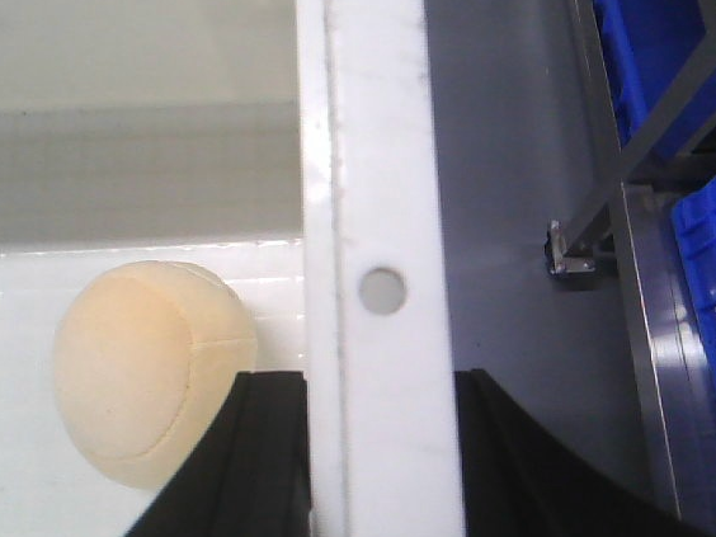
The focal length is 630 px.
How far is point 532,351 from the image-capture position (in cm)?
113.6

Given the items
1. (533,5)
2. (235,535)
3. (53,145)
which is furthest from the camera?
(533,5)

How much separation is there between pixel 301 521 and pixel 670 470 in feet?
2.433

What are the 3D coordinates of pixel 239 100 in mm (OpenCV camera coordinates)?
(-55, -77, 288)

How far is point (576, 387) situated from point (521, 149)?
0.482 meters

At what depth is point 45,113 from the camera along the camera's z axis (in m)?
0.297

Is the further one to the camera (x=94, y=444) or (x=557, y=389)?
(x=557, y=389)

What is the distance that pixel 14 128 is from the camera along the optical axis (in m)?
0.302

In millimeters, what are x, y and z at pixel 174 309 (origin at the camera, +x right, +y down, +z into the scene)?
(-71, 16, 244)

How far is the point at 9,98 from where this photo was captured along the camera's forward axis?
291 millimetres

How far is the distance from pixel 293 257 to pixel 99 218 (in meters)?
0.102

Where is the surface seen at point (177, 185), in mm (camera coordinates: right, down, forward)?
(-90, -41, 314)

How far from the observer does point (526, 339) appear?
1.143 metres

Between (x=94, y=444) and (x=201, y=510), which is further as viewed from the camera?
(x=94, y=444)

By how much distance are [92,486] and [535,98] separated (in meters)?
1.216

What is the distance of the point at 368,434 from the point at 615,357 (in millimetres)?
1134

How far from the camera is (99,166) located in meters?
0.310

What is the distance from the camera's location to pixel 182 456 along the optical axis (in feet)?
0.789

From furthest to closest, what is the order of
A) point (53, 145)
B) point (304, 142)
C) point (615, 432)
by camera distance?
1. point (615, 432)
2. point (53, 145)
3. point (304, 142)

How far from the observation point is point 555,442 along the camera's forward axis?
88 mm

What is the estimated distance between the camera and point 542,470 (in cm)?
8.1

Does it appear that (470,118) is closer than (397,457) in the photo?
No

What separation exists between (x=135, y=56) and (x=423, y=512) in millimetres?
243
